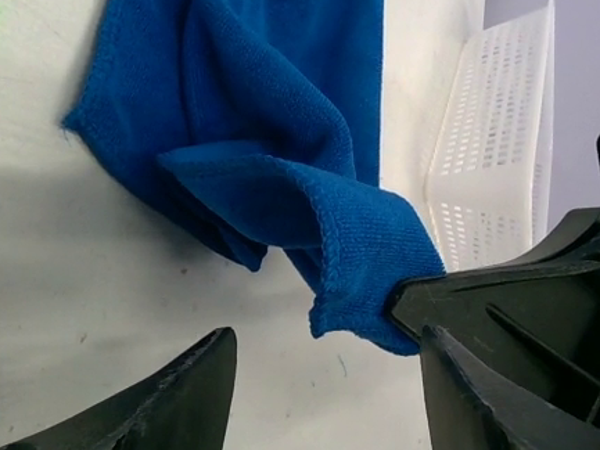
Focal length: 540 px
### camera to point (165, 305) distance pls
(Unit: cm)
I'd say 20.7 cm.

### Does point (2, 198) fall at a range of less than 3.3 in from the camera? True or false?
false

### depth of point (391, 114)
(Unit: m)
Somewhere near 0.431 m.

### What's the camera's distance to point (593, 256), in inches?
The depth is 7.3 in.

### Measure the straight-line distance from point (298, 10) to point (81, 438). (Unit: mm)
207 mm

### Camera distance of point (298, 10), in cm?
It's about 24.1 cm away.

